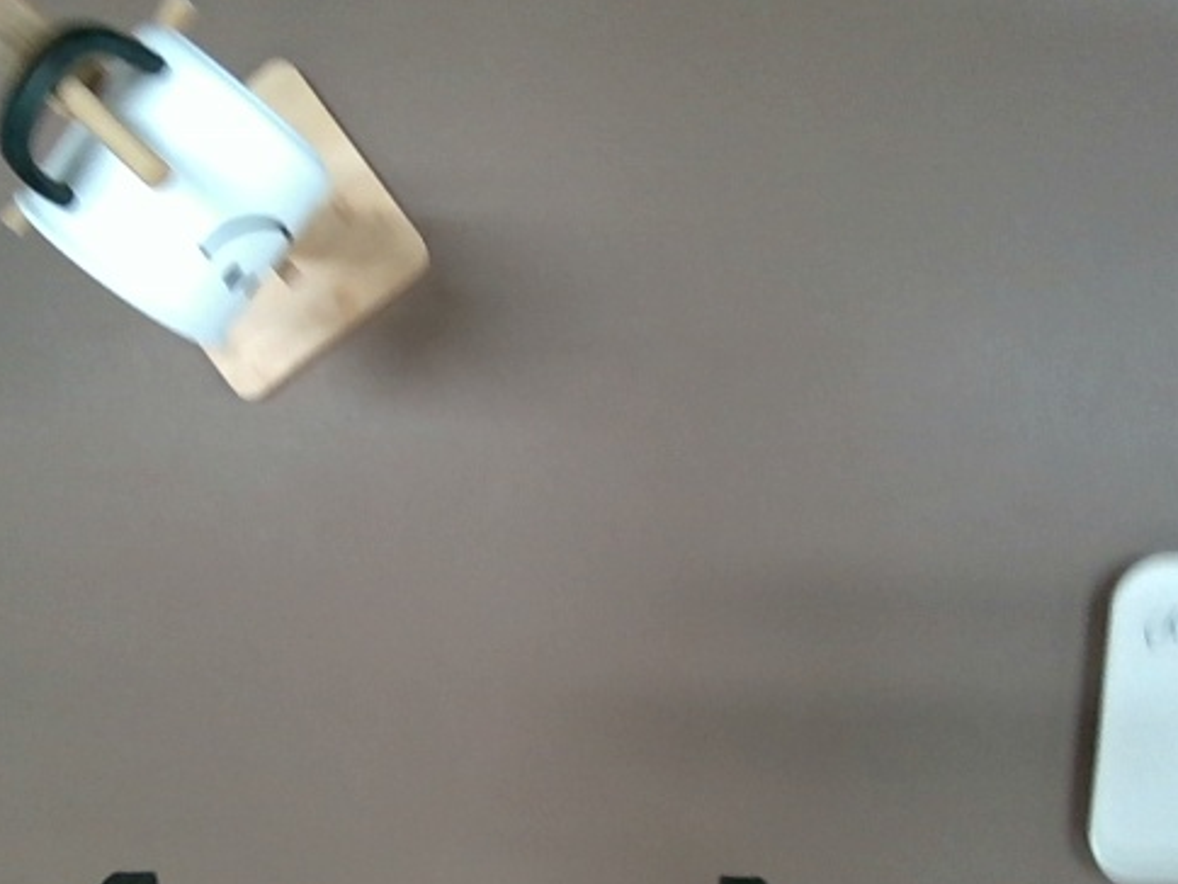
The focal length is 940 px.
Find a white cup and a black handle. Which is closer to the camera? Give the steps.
White cup: pixel (185, 246), depth ≈ 35.3 cm
Black handle: pixel (83, 40), depth ≈ 30.9 cm
Depths: 30.9 < 35.3
Closer to the camera: black handle
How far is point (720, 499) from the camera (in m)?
0.629
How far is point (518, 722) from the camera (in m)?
0.655
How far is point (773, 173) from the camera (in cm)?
60.4
